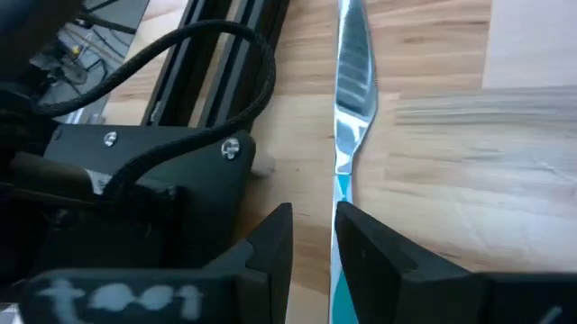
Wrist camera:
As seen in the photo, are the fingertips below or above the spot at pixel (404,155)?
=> below
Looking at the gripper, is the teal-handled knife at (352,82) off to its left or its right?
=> right
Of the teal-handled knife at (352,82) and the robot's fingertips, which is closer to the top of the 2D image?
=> the teal-handled knife at (352,82)
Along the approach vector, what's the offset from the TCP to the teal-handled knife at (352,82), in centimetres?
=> 5
